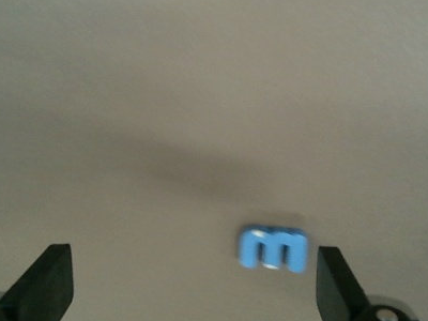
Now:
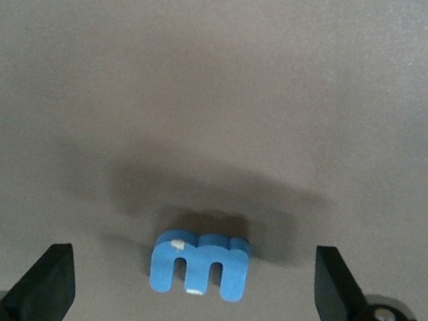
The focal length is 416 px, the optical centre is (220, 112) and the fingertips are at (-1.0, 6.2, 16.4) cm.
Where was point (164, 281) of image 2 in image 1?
[248, 260]
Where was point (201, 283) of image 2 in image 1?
[274, 260]
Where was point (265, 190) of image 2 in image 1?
[311, 195]
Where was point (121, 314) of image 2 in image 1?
[220, 285]
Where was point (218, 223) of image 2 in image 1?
[284, 218]
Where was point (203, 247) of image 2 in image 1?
[275, 235]
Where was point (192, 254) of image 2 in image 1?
[267, 239]
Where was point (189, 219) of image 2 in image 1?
[264, 216]
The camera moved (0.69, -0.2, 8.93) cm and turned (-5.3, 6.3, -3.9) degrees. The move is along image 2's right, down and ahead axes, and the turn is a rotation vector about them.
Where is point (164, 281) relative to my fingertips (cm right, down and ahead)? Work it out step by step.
Match in image 1: (248, 260)
Lens distortion: small
With the camera's turn undone = (248, 260) rotated by (5.3, -6.3, 3.9) degrees = (194, 218)
Disparity in y = 218 - 281 = -63 px
Pixels from centre = 218 - 112 = 106 px
Depth = (focal length · move down - pixels from centre · move ahead) / disparity = (416 · (-0.2) - 106 · 8.93) / (-63) = (-83.2 - 946.58) / (-63) = -1029.78 / (-63) = 16.3 cm
Right of the camera = (x - centre x) · depth / focal length = (164 - 220) · 16.3 / 416 = -2.2 cm
Down from the camera = (y - centre y) · depth / focal length = (281 - 112) · 16.3 / 416 = 6.6 cm
Offset = (right, down, depth) - fingertips = (-2.2, 6.6, 16.3) - (-1.0, 6.2, 16.4) = (-1.2, 0.4, -0.1) cm
Between the fingers? yes
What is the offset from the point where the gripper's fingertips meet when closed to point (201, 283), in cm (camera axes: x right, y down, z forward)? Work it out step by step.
Match in image 1: (274, 260)
Lens distortion: small
With the camera's turn undone = (274, 260) rotated by (5.3, -6.3, 3.9) degrees = (219, 219)
Disparity in y = 219 - 283 = -64 px
Pixels from centre = 219 - 112 = 107 px
Depth = (focal length · move down - pixels from centre · move ahead) / disparity = (416 · (-0.2) - 107 · 8.93) / (-64) = (-83.2 - 955.51) / (-64) = -1038.71 / (-64) = 16.2 cm
Right of the camera = (x - centre x) · depth / focal length = (201 - 220) · 16.2 / 416 = -0.7 cm
Down from the camera = (y - centre y) · depth / focal length = (283 - 112) · 16.2 / 416 = 6.7 cm
Offset = (right, down, depth) - fingertips = (-0.7, 6.7, 16.2) - (-1.0, 6.2, 16.4) = (0.3, 0.5, -0.2) cm
Between the fingers? yes
